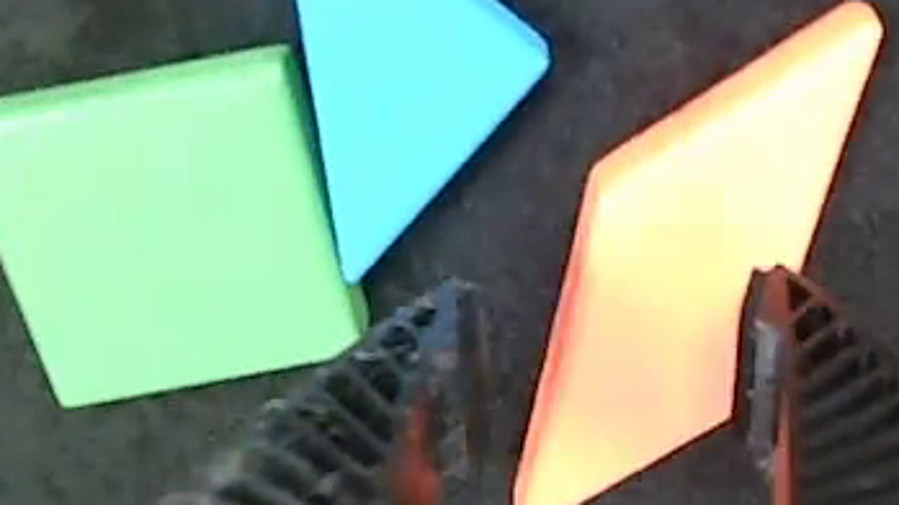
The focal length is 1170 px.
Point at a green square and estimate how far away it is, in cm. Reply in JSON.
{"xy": [150, 202], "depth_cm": 12.5}
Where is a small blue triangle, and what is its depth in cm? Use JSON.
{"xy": [421, 60], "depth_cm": 12.0}
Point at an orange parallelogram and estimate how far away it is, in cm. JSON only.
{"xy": [712, 197], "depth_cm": 13.2}
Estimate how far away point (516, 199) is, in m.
0.138
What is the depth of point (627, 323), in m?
0.137
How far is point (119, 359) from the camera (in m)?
0.131
